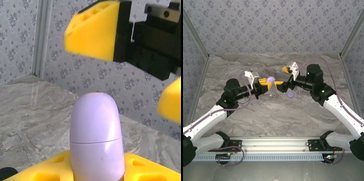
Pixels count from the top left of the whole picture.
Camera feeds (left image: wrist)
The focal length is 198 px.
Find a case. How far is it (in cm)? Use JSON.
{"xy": [97, 146], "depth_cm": 6.6}
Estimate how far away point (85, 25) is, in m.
0.164
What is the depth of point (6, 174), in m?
0.394
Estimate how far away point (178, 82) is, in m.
0.096
